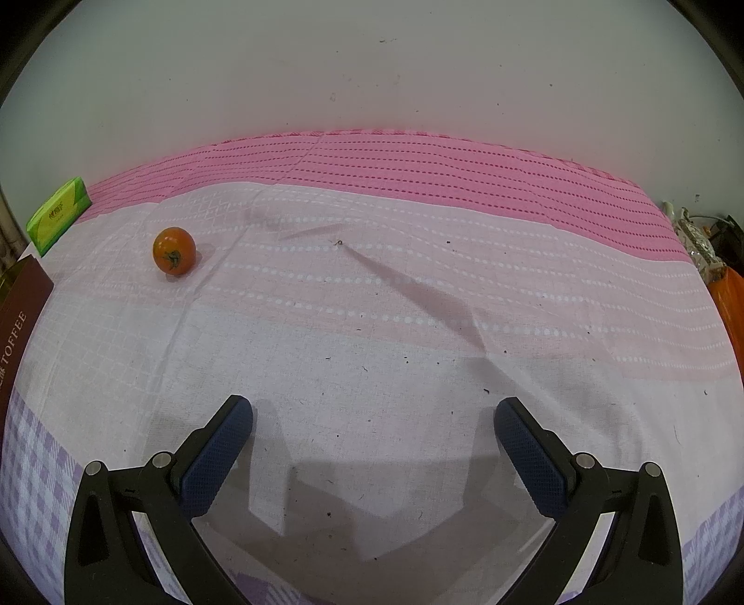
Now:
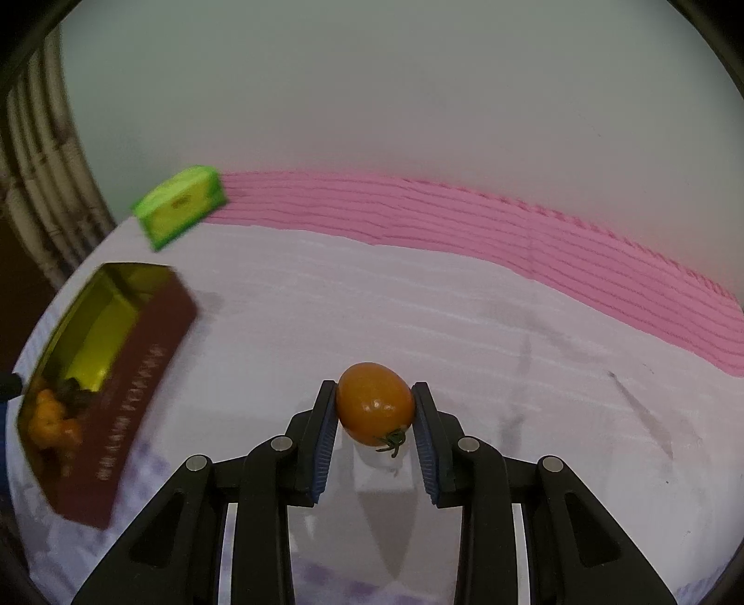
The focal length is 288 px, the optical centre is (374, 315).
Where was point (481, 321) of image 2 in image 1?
[207, 230]
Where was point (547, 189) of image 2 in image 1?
[339, 111]
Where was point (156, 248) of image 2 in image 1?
[41, 254]
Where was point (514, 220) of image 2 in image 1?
[296, 146]
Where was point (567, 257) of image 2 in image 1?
[342, 159]
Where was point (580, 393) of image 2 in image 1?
[284, 268]
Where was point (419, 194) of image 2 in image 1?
[218, 152]
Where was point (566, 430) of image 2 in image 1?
[252, 308]
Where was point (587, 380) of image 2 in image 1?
[299, 254]
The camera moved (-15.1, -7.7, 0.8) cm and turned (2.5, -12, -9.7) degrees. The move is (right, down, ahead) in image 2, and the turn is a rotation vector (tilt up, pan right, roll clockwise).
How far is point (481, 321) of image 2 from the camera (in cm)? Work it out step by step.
In image 1: (207, 230)
Lens distortion: too large to triangulate
Estimated depth ≈ 19.8 cm
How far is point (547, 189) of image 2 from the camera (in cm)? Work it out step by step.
In image 1: (339, 111)
Lens distortion: too large to triangulate
Estimated depth ≈ 27.6 cm
